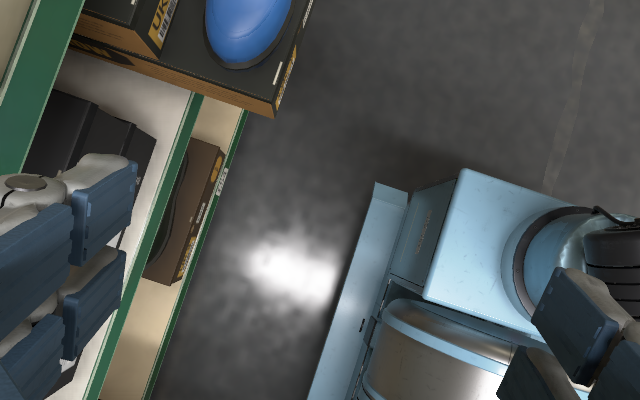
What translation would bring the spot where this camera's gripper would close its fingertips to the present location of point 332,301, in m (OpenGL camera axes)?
(0.032, -0.258, -1.243)

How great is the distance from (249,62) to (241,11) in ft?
0.201

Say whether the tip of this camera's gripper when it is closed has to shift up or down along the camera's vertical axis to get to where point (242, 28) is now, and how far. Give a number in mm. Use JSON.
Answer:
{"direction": "up", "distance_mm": 224}

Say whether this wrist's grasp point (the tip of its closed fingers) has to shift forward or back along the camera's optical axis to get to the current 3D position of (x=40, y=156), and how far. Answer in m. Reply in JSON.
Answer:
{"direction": "forward", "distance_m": 0.359}

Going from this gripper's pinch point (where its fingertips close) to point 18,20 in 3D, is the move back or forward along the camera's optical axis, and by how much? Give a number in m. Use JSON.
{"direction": "forward", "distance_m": 0.182}

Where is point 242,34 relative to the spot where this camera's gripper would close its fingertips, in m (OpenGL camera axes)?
(-0.093, 0.218, -0.432)

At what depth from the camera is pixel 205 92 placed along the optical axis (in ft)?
2.430

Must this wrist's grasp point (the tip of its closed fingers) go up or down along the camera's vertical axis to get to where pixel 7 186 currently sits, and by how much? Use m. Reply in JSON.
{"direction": "up", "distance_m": 0.028}

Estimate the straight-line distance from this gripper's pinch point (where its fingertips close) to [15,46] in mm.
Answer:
312

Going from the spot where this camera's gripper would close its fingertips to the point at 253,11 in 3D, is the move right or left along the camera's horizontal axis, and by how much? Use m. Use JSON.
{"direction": "left", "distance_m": 0.080}

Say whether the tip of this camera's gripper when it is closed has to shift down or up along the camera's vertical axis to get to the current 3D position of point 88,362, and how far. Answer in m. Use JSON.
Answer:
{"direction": "down", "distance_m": 0.216}

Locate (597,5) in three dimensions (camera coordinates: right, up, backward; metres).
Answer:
(0.818, 0.574, -1.469)

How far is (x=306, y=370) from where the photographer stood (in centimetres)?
137.7

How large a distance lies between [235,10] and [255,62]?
6.6cm

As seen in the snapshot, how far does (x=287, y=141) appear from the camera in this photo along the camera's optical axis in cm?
140.8

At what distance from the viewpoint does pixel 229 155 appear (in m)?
1.228

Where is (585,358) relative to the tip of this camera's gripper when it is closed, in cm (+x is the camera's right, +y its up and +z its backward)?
(6.1, -1.3, 2.7)

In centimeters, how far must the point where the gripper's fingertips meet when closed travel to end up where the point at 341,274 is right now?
126.2

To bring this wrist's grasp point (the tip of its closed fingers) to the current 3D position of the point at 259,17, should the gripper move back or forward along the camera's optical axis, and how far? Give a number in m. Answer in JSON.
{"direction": "forward", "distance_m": 0.431}

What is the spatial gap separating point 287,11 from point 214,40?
0.331 feet
